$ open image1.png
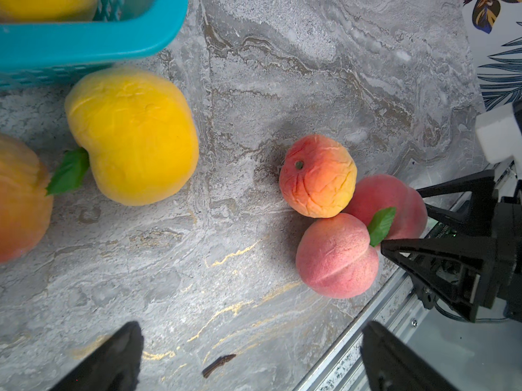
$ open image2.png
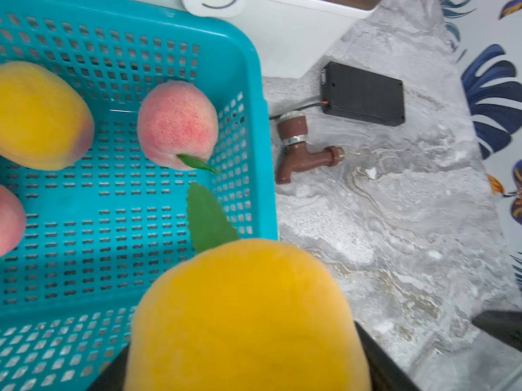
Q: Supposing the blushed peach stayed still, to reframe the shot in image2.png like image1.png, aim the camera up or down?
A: up
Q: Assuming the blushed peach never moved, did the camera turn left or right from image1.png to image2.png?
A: right
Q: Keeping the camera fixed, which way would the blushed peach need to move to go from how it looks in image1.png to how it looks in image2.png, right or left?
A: left
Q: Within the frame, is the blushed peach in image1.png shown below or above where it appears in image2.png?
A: below
